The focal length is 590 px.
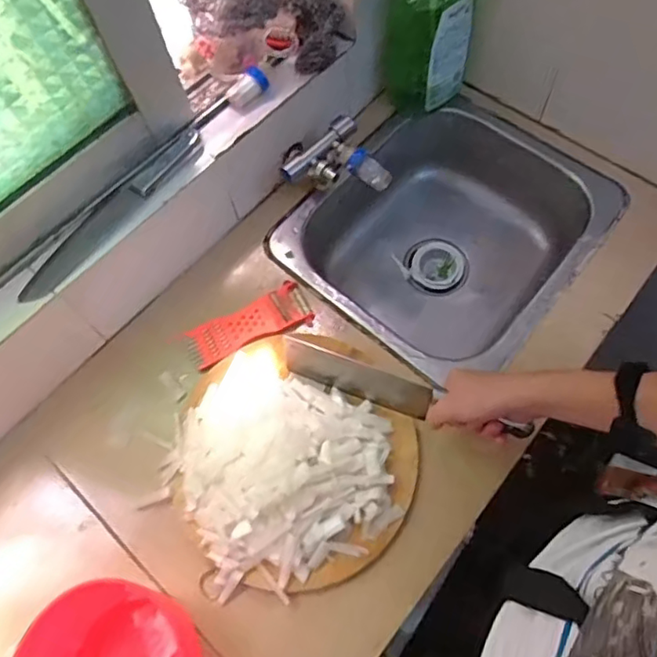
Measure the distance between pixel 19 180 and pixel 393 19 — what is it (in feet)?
1.690

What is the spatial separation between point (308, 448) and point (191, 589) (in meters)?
0.197

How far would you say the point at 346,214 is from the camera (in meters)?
0.980

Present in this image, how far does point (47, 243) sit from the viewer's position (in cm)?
68.0

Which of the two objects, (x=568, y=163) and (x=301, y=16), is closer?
(x=301, y=16)

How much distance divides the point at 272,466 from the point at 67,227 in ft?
1.200

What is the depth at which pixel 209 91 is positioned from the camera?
2.618 feet

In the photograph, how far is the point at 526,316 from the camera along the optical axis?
77.3 cm

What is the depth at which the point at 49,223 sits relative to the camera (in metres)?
0.674

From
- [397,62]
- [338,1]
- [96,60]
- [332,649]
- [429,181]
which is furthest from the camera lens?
[429,181]

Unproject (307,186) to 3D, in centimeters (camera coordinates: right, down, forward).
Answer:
(-3.0, -21.0, 84.2)

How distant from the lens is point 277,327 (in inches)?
30.64

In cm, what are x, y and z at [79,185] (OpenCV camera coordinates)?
(-29.1, -16.9, 67.3)

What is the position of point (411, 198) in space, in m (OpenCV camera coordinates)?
(0.140, -0.221, 0.970)

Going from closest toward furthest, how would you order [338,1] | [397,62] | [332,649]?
[332,649] → [338,1] → [397,62]

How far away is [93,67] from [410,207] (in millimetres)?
543

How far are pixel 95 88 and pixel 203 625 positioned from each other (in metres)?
0.591

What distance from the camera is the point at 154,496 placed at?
0.710 m

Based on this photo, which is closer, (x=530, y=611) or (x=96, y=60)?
(x=530, y=611)

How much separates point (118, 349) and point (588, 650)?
2.111 ft

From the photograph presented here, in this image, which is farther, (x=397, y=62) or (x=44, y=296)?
(x=397, y=62)

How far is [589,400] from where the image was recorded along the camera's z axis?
0.539 m

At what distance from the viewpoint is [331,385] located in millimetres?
738
